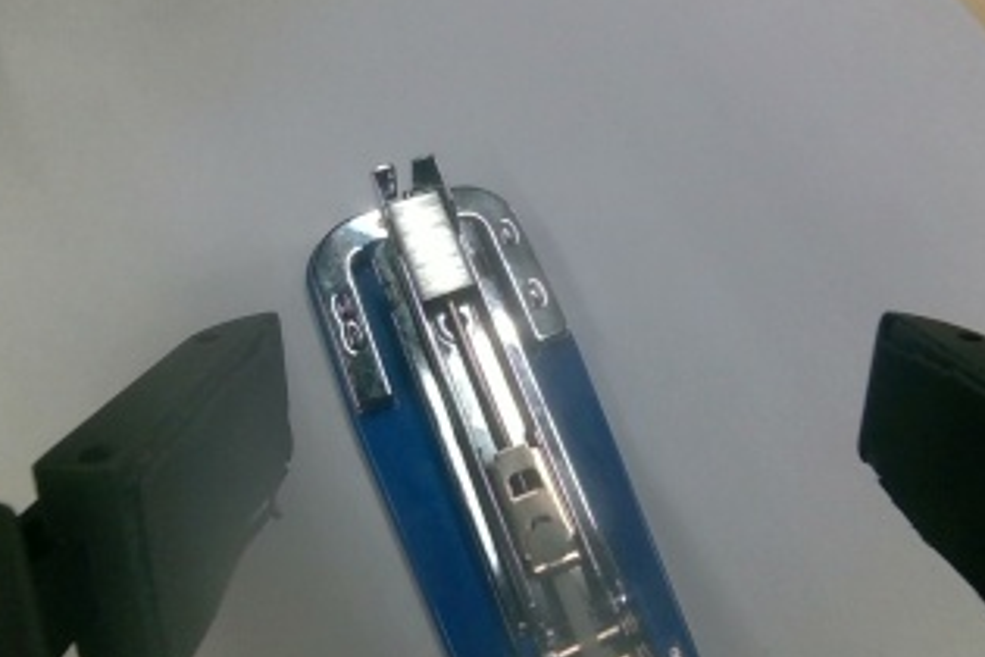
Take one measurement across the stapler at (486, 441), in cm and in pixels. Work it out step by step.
Real span ≈ 5.4 cm
Opposite edges: (377, 484), (596, 399)
Apparent span = √((596 - 377)² + (484 - 399)²) = 235 px
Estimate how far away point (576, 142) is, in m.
0.203
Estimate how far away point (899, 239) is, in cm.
20.1
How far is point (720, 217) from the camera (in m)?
0.198
